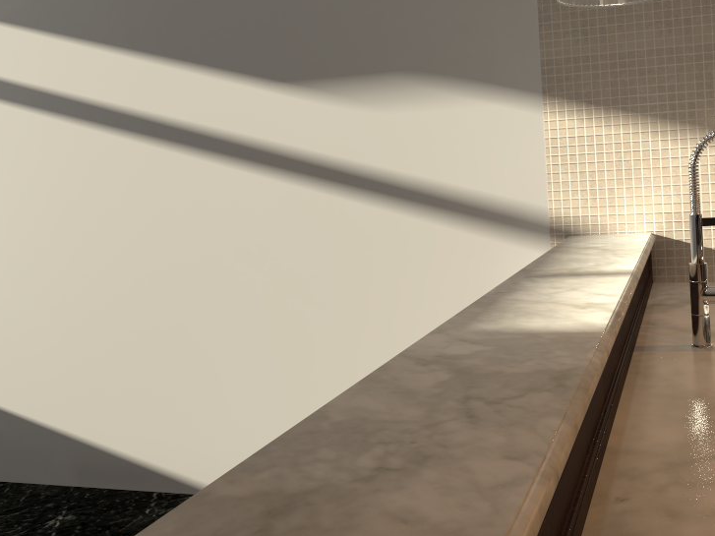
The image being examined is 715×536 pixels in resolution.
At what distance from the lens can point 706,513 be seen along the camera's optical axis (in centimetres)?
113

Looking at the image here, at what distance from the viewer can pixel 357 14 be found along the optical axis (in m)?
3.44

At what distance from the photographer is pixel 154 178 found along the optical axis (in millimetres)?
3877

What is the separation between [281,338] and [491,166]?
1163 millimetres

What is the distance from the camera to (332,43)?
350 centimetres

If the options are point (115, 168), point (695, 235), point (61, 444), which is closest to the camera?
point (695, 235)

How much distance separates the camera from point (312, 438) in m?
0.97

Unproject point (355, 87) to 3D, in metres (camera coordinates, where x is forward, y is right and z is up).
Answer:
(3.48, -0.01, 0.73)

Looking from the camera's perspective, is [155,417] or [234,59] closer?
[234,59]

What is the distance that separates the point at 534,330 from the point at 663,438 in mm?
274

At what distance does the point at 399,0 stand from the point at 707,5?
1.16m

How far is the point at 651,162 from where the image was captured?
10.2ft

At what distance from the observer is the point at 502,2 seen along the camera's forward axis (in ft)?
10.6

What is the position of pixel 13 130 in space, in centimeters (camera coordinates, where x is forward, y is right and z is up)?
(412, -160, 65)

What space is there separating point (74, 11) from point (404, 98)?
1627 millimetres

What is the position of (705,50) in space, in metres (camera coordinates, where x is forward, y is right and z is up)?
(2.98, 1.24, 0.77)

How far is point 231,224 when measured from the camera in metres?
3.77

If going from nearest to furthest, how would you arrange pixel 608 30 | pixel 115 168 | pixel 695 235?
pixel 695 235
pixel 608 30
pixel 115 168

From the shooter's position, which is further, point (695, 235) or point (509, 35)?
point (509, 35)

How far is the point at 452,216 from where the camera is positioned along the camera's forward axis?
3403 millimetres

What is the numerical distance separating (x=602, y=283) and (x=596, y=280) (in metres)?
0.05

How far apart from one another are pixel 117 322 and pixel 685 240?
248 cm

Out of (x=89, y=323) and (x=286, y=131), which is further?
(x=89, y=323)
